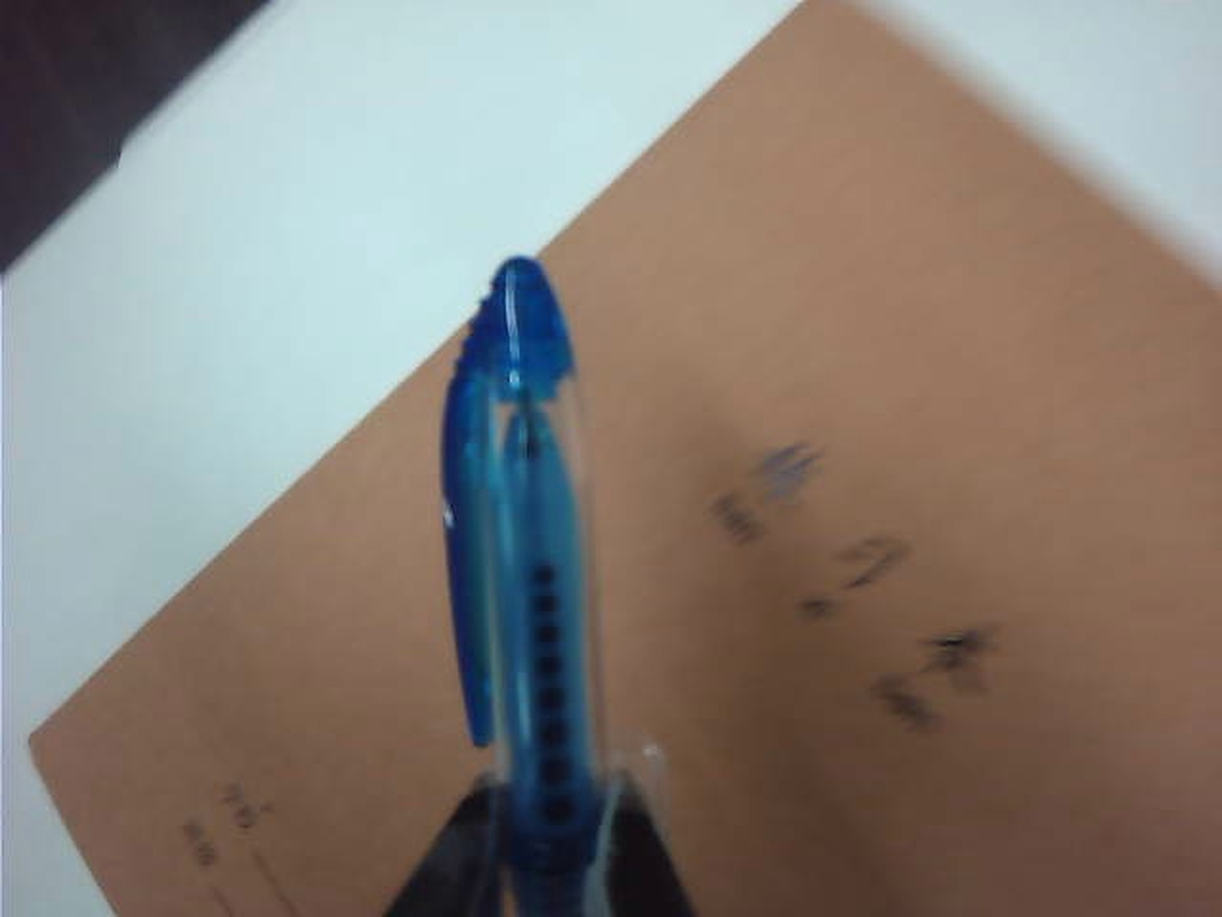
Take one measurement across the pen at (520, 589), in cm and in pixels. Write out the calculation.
Actual size ≈ 1.4 cm
Endpoints: (451, 595), (582, 584)
Size in pixels = √((582 - 451)² + (595 - 584)²) = 131 px
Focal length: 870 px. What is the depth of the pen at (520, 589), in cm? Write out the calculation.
Depth = focal length × actual size / size in pixels = 870 × 1.4 / 131 = 9.3 cm
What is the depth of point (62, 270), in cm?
22.7
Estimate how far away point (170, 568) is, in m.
0.202
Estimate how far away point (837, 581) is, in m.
0.162
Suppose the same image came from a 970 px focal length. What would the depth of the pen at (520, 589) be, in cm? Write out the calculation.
Depth = focal length × actual size / size in pixels = 970 × 1.4 / 131 = 10.4 cm
